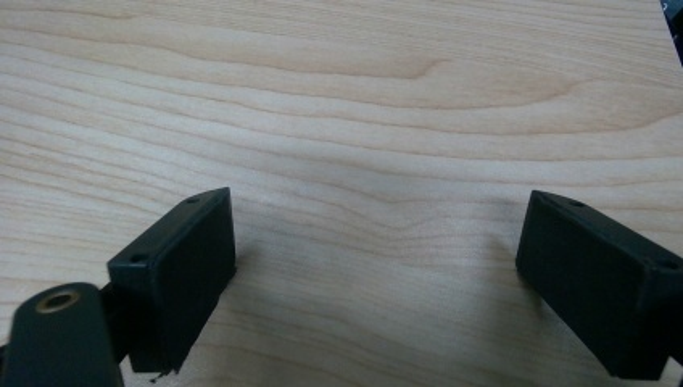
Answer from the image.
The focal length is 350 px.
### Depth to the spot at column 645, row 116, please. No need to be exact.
About 0.13 metres

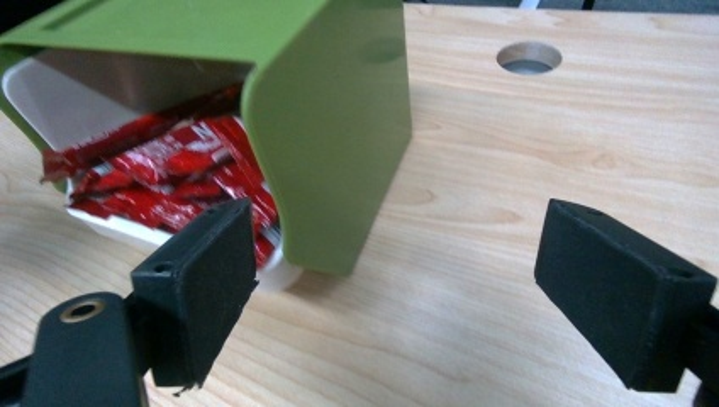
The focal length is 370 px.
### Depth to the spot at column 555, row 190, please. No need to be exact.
About 0.22 metres

